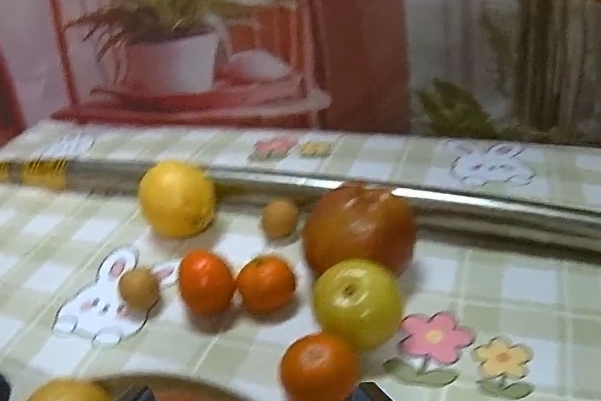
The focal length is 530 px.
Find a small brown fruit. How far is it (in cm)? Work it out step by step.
Position in the image: (136, 283)
Edges: (124, 273), (155, 304)
Apparent size = √((155 − 124)² + (304 − 273)²) = 44 px
Physical size ≈ 2.7 cm
Distance = focal length × physical size ÷ apparent size = 530 × 2.7 ÷ 44 = 32.5 cm
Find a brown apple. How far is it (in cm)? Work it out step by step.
Position in the image: (353, 223)
Edges: (303, 230), (416, 229)
Apparent size = √((416 − 303)² + (230 − 229)²) = 113 px
Physical size ≈ 6.5 cm
Distance = focal length × physical size ÷ apparent size = 530 × 6.5 ÷ 113 = 30.5 cm
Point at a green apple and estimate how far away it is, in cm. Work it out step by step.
Position in the image: (357, 303)
Edges: (317, 279), (400, 323)
Apparent size = √((400 − 317)² + (323 − 279)²) = 94 px
Physical size ≈ 4.7 cm
Distance = focal length × physical size ÷ apparent size = 530 × 4.7 ÷ 94 = 26.5 cm
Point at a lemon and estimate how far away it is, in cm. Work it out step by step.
Position in the image: (176, 194)
Edges: (176, 161), (176, 238)
Apparent size = 238 − 161 = 77 px
Physical size ≈ 5.5 cm
Distance = focal length × physical size ÷ apparent size = 530 × 5.5 ÷ 77 = 37.9 cm
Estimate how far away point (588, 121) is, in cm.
55.8
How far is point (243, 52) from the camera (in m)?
0.678
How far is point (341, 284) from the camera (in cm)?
26.1
